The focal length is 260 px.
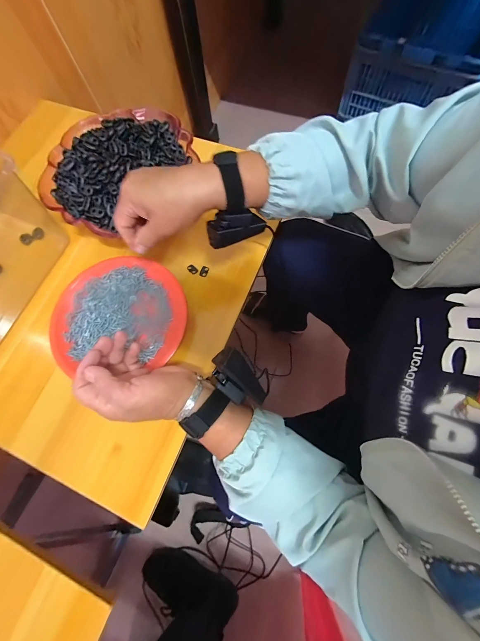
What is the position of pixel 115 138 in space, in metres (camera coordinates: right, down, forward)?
(-0.210, -0.306, 0.435)

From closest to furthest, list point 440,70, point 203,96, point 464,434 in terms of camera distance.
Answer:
point 464,434 → point 440,70 → point 203,96

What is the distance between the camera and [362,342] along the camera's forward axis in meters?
0.431

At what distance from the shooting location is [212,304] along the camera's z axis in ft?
1.346

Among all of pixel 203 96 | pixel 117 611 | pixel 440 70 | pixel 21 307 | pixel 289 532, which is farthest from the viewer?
pixel 203 96

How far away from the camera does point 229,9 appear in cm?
91.9

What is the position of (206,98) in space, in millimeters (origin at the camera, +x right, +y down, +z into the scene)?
(-127, -837, 976)

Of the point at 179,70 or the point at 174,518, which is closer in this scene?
the point at 174,518

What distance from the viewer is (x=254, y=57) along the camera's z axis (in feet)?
3.573

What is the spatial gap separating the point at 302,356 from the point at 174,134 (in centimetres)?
63.7

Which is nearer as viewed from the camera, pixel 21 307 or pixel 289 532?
pixel 289 532

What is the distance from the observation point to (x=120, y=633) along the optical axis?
2.200ft

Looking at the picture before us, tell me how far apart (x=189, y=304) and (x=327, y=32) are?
1.262 metres

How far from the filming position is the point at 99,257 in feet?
1.432

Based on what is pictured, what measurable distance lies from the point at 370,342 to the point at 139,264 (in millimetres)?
381

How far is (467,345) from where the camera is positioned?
193 millimetres

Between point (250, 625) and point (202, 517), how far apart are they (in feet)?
1.383

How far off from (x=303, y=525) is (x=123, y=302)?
1.171ft

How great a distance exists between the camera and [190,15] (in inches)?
29.69

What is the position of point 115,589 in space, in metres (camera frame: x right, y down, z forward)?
(-0.353, 0.762, 0.734)

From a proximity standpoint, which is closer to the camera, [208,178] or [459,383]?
[459,383]

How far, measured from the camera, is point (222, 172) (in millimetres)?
268

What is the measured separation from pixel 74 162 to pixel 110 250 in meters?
0.135
